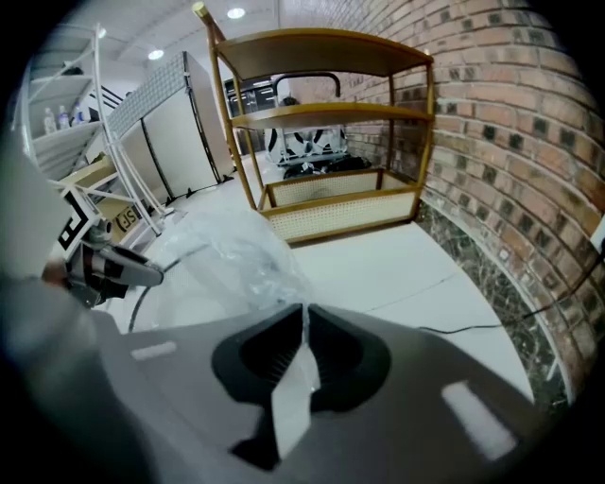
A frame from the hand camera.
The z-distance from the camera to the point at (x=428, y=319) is 28 cm.
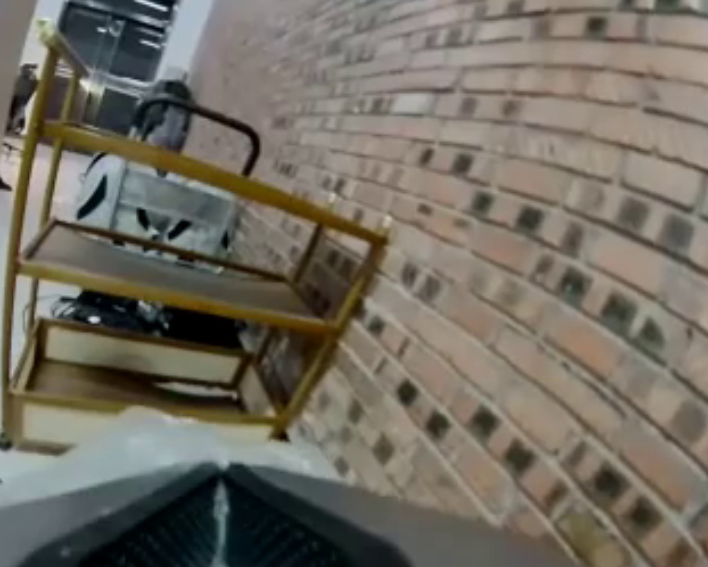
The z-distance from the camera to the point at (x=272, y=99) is 149 cm.
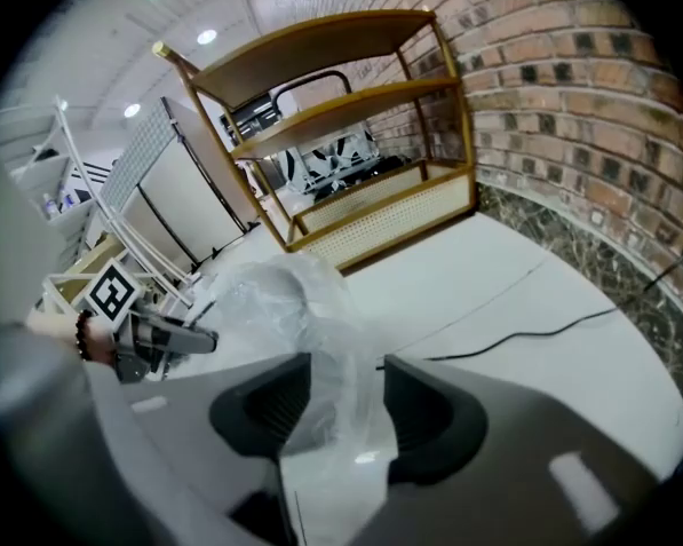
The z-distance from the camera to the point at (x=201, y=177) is 133 cm.
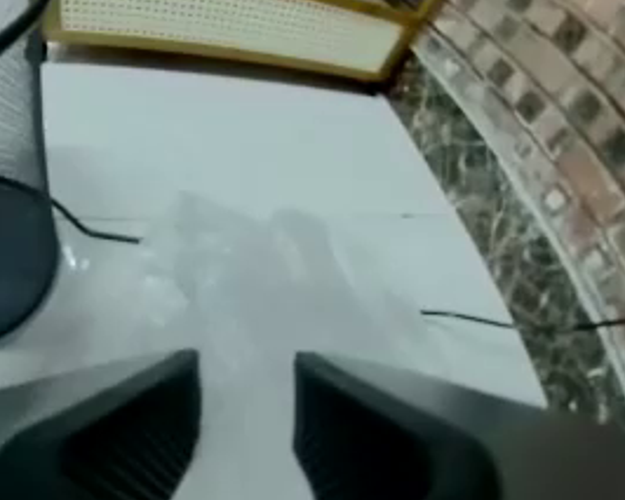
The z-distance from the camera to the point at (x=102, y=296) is 31 cm.
